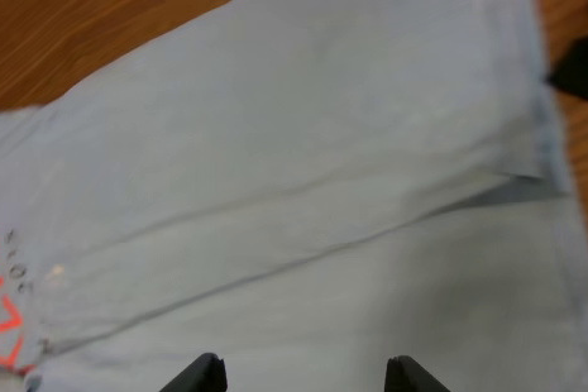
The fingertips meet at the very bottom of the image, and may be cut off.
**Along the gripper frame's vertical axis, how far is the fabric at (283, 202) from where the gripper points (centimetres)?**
down: 3.6

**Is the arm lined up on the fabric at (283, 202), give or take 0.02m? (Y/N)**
N

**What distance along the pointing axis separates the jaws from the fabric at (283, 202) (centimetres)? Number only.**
20.4

